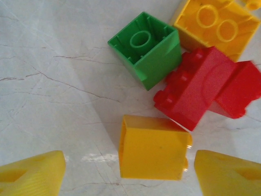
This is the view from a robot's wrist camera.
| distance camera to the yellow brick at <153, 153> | 9.3 cm |
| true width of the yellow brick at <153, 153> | 4.8 cm |
